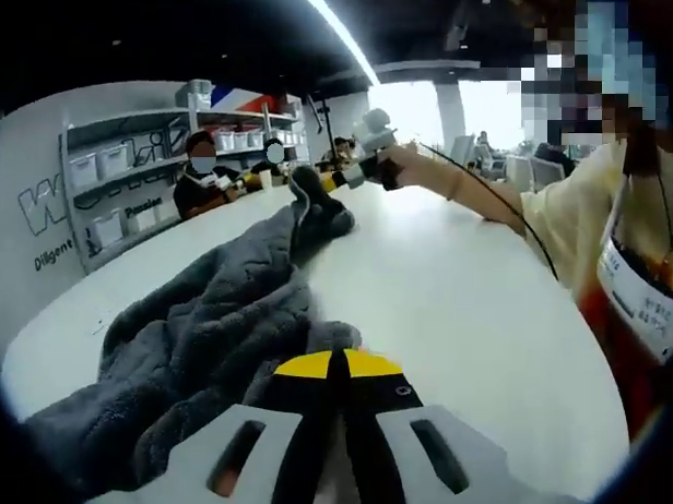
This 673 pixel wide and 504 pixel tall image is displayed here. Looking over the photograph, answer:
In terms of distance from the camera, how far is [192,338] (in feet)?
0.366

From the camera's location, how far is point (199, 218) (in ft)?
3.077

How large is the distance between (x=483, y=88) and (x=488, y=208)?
6.076 meters

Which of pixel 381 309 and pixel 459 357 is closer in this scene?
pixel 459 357

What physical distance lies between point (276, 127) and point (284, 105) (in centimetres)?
69.5

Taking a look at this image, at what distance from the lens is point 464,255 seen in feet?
0.850

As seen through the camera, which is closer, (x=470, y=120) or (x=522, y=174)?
(x=522, y=174)

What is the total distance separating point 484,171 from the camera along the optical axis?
12.574ft

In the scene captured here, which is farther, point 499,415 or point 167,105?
point 167,105

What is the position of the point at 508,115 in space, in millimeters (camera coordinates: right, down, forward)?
(4141, -3273, 3652)

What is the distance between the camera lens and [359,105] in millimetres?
5213

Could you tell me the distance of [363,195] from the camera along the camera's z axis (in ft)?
2.320

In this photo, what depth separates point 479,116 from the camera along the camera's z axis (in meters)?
4.080

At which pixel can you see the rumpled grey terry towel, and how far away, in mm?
(207, 332), 118 mm

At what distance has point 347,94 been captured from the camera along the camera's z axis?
5192 millimetres

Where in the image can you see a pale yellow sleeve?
(566, 223)

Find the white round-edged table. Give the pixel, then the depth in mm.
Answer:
(463,304), 181 mm

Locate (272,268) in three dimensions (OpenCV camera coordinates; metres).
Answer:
(-0.057, 0.015, 0.201)

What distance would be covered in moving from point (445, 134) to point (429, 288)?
5.948 m

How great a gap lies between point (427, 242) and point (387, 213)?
0.182 meters
